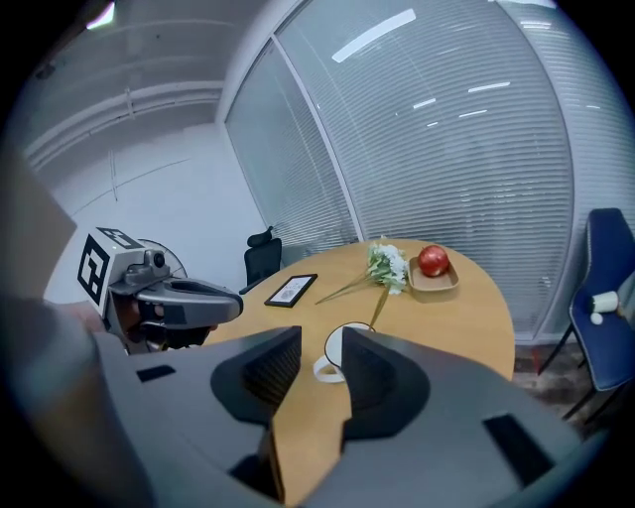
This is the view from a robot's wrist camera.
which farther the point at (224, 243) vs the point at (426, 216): The point at (224, 243)
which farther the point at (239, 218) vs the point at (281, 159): The point at (239, 218)
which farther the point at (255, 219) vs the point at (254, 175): The point at (255, 219)
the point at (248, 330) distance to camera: 1.4 ft
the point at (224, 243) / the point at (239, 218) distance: 1.0 ft
